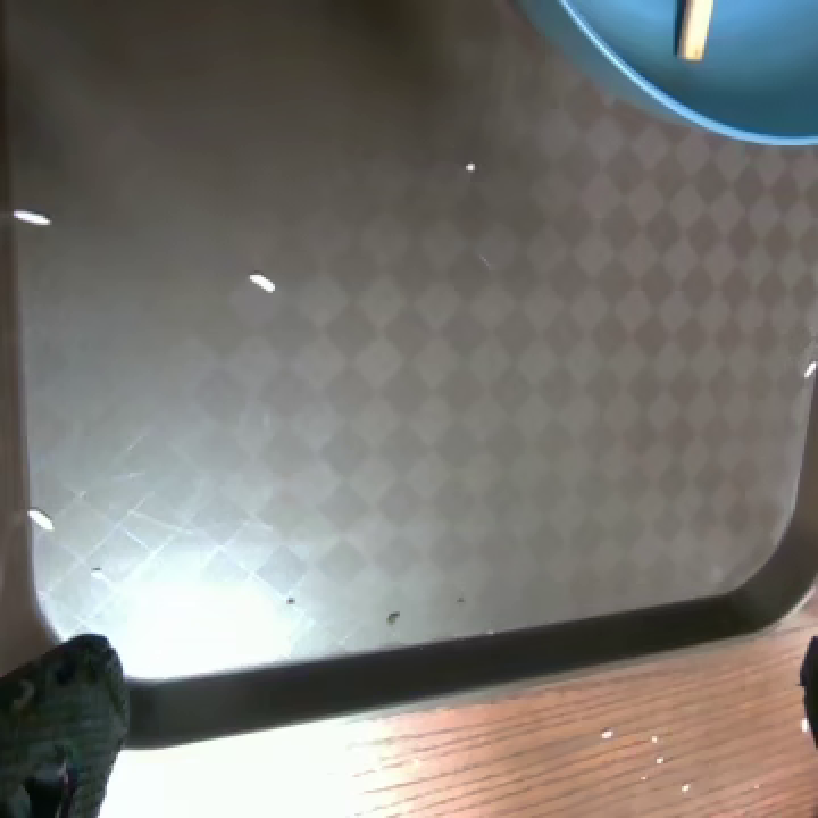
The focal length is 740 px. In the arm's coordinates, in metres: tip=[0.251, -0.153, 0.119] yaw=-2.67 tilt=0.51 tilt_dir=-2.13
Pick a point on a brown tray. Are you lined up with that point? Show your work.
Brown tray: at (441, 473)
Where the gripper would land: (264, 447)
Gap right in the picture ≈ 0.054 m
Gap up in the picture ≈ -0.014 m
Picture right, in the arm's axes = (cos(yaw), sin(yaw)) = (cos(-2.67), sin(-2.67)) = (-0.891, -0.454)
Picture up, in the arm's axes = (-sin(yaw), cos(yaw)) = (0.454, -0.891)
Move = gap right × picture right + gap up × picture up = 0.054 × (-0.891, -0.454) + (-0.014) × (0.454, -0.891) = (-0.054, -0.012) m
Goal = tip + move = (0.251, -0.153) + (-0.054, -0.012) = (0.197, -0.165) m
Length of the move = √((-0.054)² + (-0.012)²) = 0.055 m
Lined up (within 0.02 m)? 0.055 ≥ 0.02, so no
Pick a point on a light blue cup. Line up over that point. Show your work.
Light blue cup: at (814, 67)
Where the gripper would land: (264, 447)
Gap right in the picture ≈ 0.171 m
Gap up in the picture ≈ 0.113 m
Picture right, in the arm's axes = (cos(yaw), sin(yaw)) = (cos(-2.67), sin(-2.67)) = (-0.891, -0.454)
Picture up, in the arm's axes = (-sin(yaw), cos(yaw)) = (0.454, -0.891)
Move = gap right × picture right + gap up × picture up = 0.171 × (-0.891, -0.454) + 0.113 × (0.454, -0.891) = (-0.101, -0.178) m
Goal = tip + move = (0.251, -0.153) + (-0.101, -0.178) = (0.150, -0.331) m
Length of the move = √((-0.101)² + (-0.178)²) = 0.205 m
Lined up already (within 0.02 m)? 0.205 ≥ 0.02, so no
